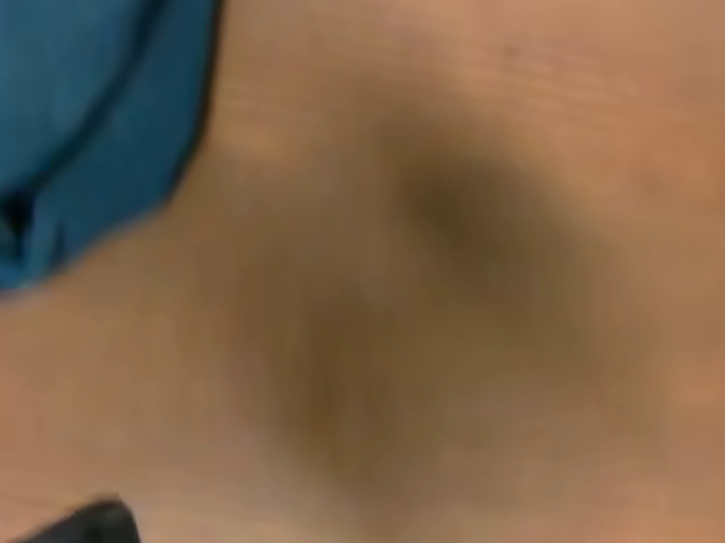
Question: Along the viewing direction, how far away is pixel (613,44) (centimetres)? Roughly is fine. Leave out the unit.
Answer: 36

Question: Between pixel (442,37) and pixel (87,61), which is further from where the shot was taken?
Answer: pixel (442,37)

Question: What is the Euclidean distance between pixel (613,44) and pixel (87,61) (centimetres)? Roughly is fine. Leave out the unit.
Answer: 25

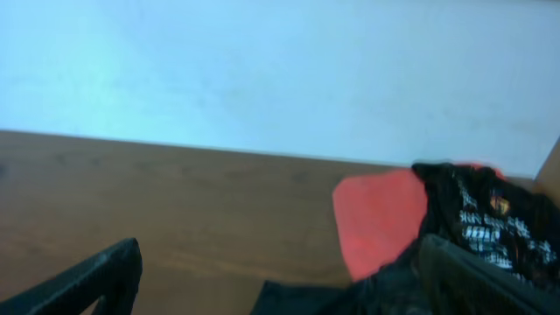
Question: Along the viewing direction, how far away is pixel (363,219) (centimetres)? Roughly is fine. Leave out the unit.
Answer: 47

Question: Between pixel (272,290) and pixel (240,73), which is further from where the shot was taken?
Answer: pixel (240,73)

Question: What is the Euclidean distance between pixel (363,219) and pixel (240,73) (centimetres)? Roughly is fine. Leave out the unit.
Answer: 36

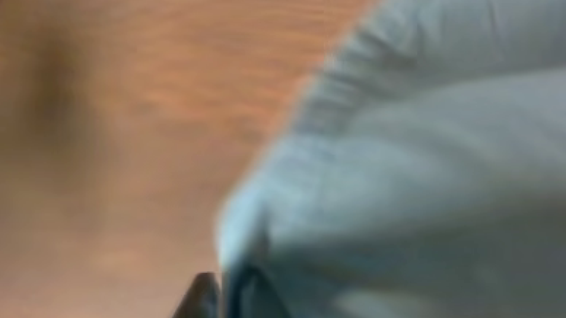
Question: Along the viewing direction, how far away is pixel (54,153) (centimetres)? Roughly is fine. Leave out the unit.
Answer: 35

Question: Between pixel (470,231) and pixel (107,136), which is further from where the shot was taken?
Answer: pixel (107,136)

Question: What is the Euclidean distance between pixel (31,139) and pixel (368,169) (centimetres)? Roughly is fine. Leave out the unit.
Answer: 27

